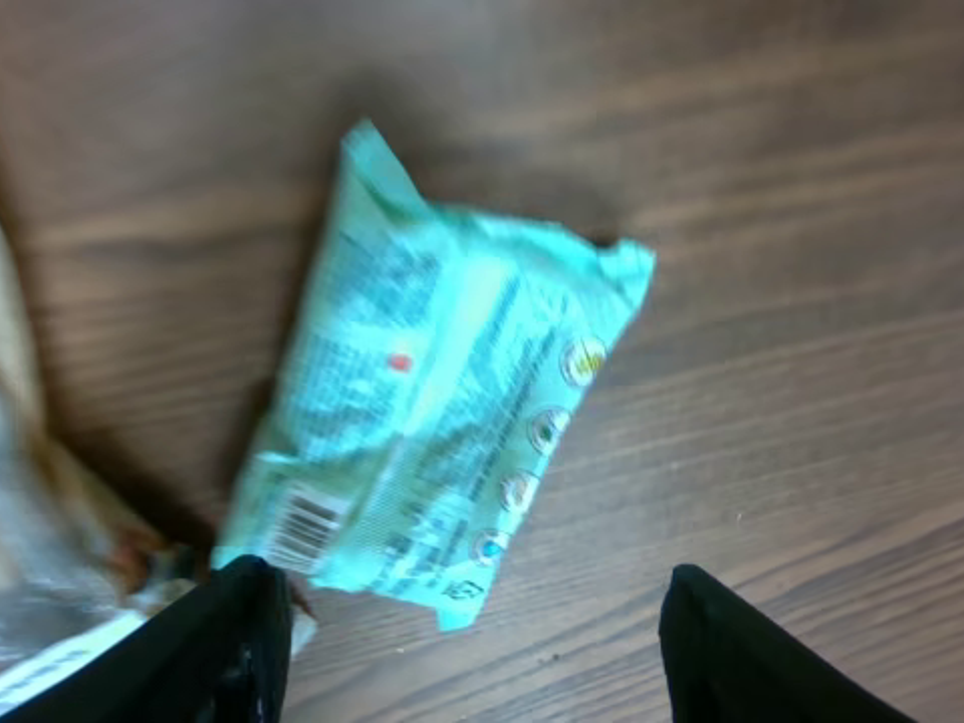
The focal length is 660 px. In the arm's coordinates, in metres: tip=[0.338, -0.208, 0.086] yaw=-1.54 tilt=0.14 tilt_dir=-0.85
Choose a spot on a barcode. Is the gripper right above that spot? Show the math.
Barcode: pixel (310, 523)
Going straight down, the gripper lands at: (433, 395)
Offset right in the image ~ -0.032 m
Offset up in the image ~ -0.034 m
Image right, in the arm's axes = (cos(yaw), sin(yaw)) = (cos(-1.54), sin(-1.54)) = (0.031, -1.000)
Image up, in the arm's axes = (-sin(yaw), cos(yaw)) = (1.000, 0.031)
Move = offset right * image right + offset up * image up = -0.032 * (0.031, -1.000) + (-0.034) * (1.000, 0.031) = (-0.035, 0.031) m
Goal = tip + move = (0.338, -0.208) + (-0.035, 0.031) = (0.303, -0.177) m
Distance to move = sqrt((-0.035)**2 + 0.031**2) = 0.047 m
Lined up (within 0.02 m)? 0.047 >= 0.02, so no
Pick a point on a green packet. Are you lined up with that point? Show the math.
Green packet: pixel (470, 308)
Going straight down, the gripper lands at: (433, 395)
Offset right in the image ~ 0.009 m
Offset up in the image ~ 0.023 m
Image right, in the arm's axes = (cos(yaw), sin(yaw)) = (cos(-1.54), sin(-1.54)) = (0.031, -1.000)
Image up, in the arm's axes = (-sin(yaw), cos(yaw)) = (1.000, 0.031)
Move = offset right * image right + offset up * image up = 0.009 * (0.031, -1.000) + 0.023 * (1.000, 0.031) = (0.023, -0.008) m
Goal = tip + move = (0.338, -0.208) + (0.023, -0.008) = (0.361, -0.216) m
Distance to move = sqrt(0.023**2 + (-0.008)**2) = 0.024 m
Lined up (within 0.02 m)? 0.024 >= 0.02, so no
